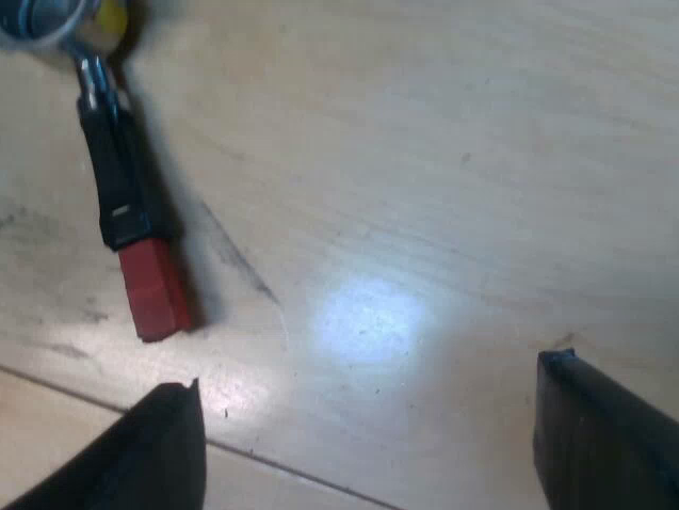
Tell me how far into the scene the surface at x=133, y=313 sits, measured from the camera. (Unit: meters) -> The surface at x=133, y=313 sits about 0.306 m away.
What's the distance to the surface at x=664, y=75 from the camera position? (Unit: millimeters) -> 287 mm.
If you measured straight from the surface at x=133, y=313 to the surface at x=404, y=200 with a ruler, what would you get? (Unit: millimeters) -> Around 137 mm.
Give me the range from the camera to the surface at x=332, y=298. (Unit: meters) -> Roughly 0.312 m.
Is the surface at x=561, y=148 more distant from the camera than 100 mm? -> Yes.
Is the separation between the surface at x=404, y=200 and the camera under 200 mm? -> No.
